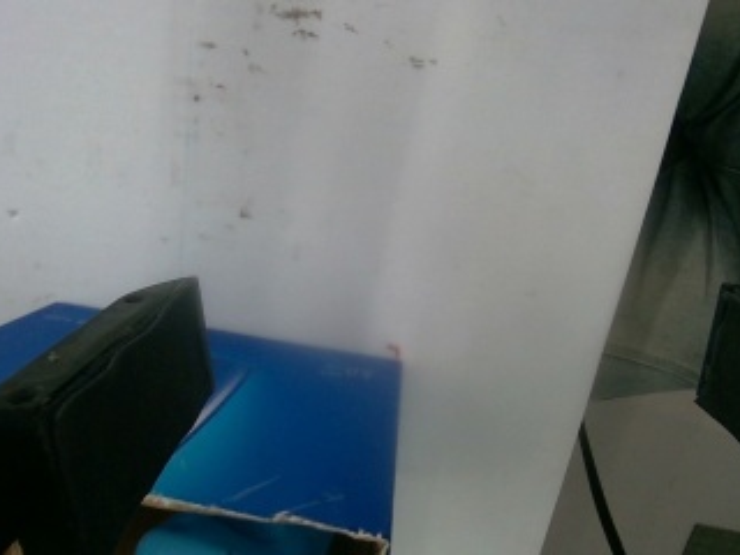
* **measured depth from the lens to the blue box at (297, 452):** 24.5 centimeters.
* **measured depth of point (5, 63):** 32.0 centimeters.
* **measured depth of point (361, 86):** 30.6 centimeters.
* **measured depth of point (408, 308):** 34.2 centimeters.
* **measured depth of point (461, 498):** 38.1 centimeters.
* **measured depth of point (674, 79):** 28.9 centimeters.
